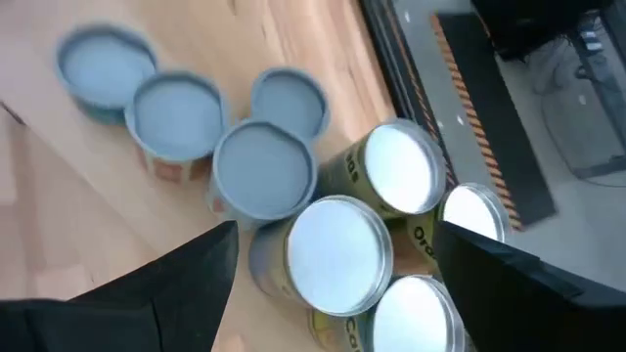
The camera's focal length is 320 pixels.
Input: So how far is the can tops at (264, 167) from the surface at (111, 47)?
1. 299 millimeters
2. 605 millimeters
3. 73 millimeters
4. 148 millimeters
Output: 4.
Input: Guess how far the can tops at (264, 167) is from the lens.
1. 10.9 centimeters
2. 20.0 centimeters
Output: 2.
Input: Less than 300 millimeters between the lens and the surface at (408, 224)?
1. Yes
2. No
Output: 1.
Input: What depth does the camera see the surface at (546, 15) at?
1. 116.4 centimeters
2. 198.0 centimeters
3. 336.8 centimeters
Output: 2.
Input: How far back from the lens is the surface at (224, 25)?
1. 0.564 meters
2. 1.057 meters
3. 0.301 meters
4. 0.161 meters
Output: 3.
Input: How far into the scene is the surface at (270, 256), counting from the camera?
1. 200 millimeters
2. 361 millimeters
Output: 1.
